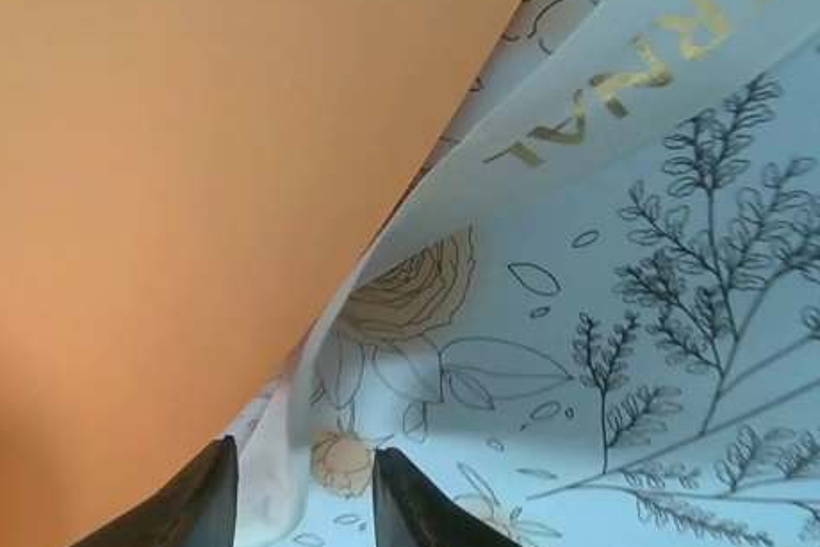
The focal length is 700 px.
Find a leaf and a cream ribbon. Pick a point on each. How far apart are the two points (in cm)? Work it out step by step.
Leaf: pixel (409, 366), depth ≈ 15.0 cm
Cream ribbon: pixel (697, 18), depth ≈ 10.0 cm
Difference across the image ≈ 6.0 cm
Depth difference = 15.0 - 10.0 = 5.0 cm
Straight-line distance = sqrt(difference across the image^2 + depth difference^2) = sqrt(6.0^2 + 5.0^2) = 7.8 cm
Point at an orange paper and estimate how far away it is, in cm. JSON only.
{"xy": [65, 186], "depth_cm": 16.4}
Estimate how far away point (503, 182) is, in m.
0.121
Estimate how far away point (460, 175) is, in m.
0.122
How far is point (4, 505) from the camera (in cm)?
24.9
